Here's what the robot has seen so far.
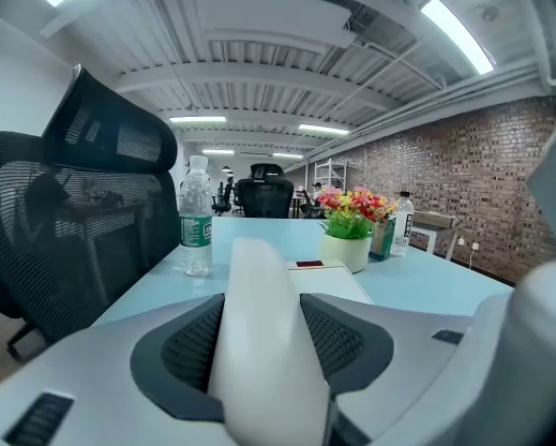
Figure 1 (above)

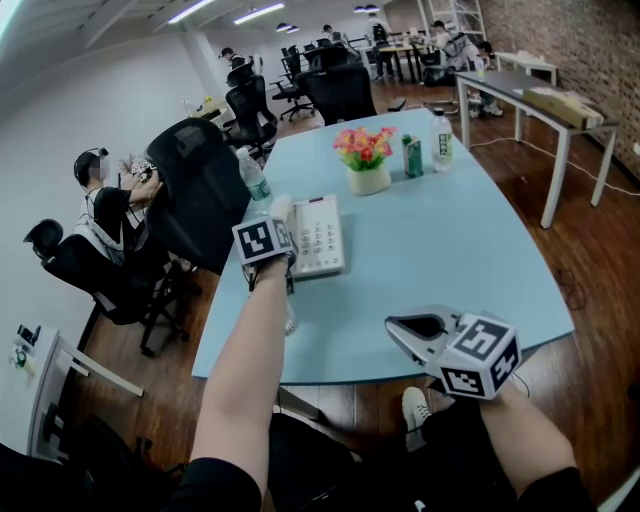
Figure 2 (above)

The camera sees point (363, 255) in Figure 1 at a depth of 33.6 cm.
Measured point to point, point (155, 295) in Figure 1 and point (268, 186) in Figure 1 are 109.1 cm apart.
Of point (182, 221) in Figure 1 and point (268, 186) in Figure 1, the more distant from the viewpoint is point (268, 186) in Figure 1.
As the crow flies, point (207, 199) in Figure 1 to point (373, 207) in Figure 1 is 31.6 cm.
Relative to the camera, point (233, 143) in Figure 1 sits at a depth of 416.0 cm.
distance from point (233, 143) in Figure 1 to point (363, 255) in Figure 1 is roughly 470.9 cm
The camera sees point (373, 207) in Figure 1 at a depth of 29.6 cm.
